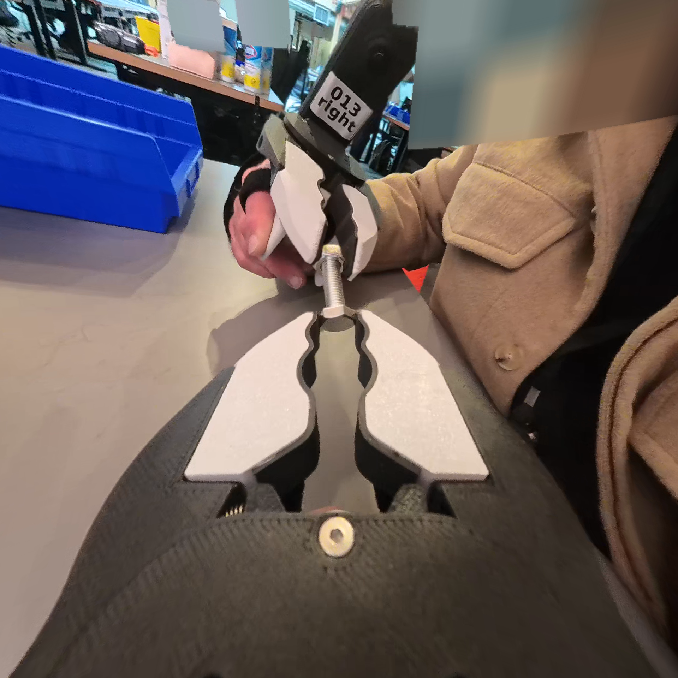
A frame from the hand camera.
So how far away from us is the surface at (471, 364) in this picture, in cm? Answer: Around 30.1 centimetres.
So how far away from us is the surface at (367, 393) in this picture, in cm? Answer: Around 8.3 centimetres.
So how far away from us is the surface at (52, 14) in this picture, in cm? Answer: Around 307.3 centimetres.
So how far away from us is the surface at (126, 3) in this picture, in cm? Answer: Around 409.3 centimetres.
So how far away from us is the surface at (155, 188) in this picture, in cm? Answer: Around 29.6 centimetres.
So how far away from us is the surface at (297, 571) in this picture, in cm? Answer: Around 4.5 centimetres.
